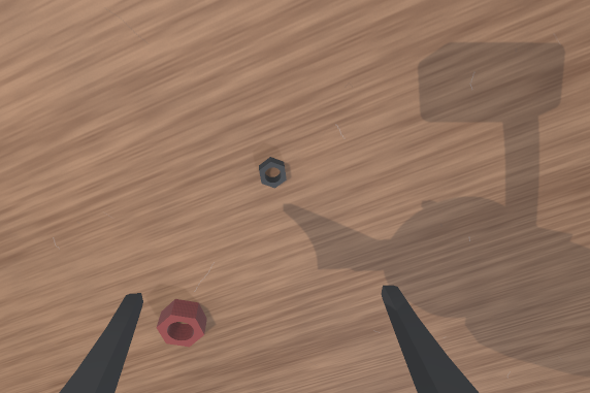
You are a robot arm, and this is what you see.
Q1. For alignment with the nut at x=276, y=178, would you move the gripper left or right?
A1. Right.

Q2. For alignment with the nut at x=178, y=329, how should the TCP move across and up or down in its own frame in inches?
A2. 2.7 in left, 5.8 in down.

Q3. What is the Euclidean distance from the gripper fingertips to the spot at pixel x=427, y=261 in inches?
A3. Approximately 7.8 in.

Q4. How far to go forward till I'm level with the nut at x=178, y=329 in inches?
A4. Approximately 4.7 in.

